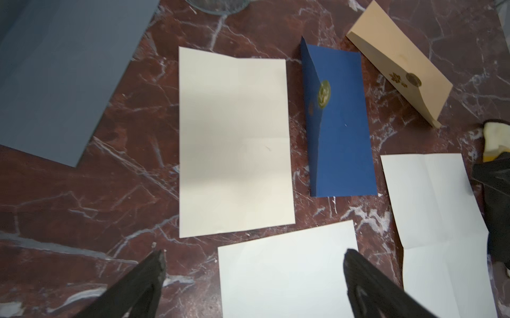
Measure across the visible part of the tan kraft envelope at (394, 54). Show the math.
Actual size ≈ 21.9 cm
Edges: (359, 17), (442, 106)
Size in pixels = √((442 − 359)² + (106 − 17)²) = 122 px
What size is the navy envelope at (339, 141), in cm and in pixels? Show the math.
Actual size ≈ 21.9 cm
Edges: (333, 49), (344, 196)
Size in pixels = √((344 − 333)² + (196 − 49)²) = 147 px
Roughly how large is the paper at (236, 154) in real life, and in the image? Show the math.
Actual size ≈ 21.0 cm
Edges: (235, 58), (237, 230)
Size in pixels = √((237 − 235)² + (230 − 58)²) = 172 px
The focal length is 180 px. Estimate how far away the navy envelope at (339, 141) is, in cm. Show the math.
Depth = focal length × actual size / size in pixels = 180 × 21.9 / 147 = 26.8 cm
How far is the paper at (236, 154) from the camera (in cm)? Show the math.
Depth = focal length × actual size / size in pixels = 180 × 21.0 / 172 = 22.0 cm
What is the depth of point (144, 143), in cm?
20.3
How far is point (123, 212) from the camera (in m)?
0.188
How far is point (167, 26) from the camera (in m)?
0.230
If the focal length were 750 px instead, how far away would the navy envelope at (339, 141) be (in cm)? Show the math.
Depth = focal length × actual size / size in pixels = 750 × 21.9 / 147 = 111.7 cm
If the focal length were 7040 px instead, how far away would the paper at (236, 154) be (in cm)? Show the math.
Depth = focal length × actual size / size in pixels = 7040 × 21.0 / 172 = 859.5 cm
